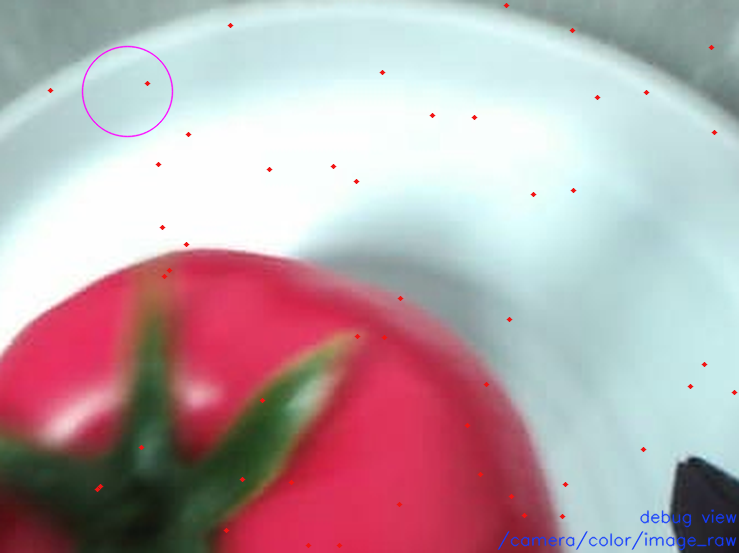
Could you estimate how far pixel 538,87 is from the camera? I'd say 16.5 cm.
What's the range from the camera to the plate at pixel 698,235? Maybe 16.6 cm.
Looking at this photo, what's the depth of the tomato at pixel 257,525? Approximately 10.2 cm.
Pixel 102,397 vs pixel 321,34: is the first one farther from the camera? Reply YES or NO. NO
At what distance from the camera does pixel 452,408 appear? About 11.2 cm.
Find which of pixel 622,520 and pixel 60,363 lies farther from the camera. Pixel 622,520 is the more distant one.
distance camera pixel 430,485 Looks like 10.6 cm.
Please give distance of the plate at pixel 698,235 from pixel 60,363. Approximately 10.5 cm.
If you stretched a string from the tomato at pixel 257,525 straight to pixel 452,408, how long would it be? About 2.5 cm apart.
